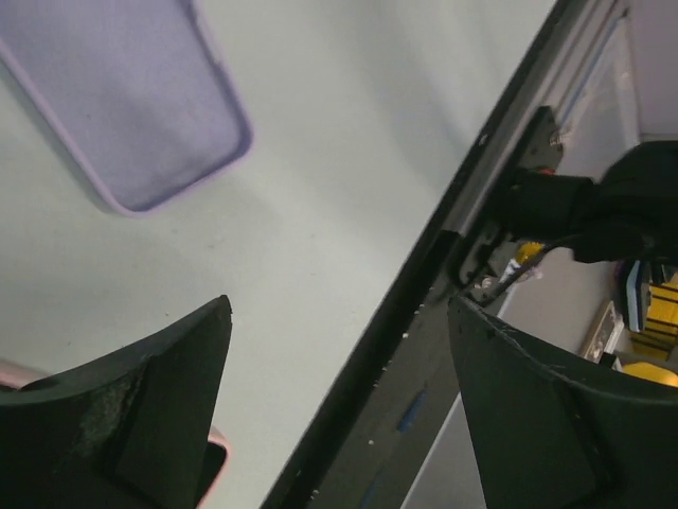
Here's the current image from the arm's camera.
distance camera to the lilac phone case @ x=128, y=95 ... 17.4 cm
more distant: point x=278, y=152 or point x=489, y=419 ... point x=278, y=152
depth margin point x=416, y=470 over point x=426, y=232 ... 5.2 cm
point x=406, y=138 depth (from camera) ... 29.0 cm
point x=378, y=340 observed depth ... 32.3 cm
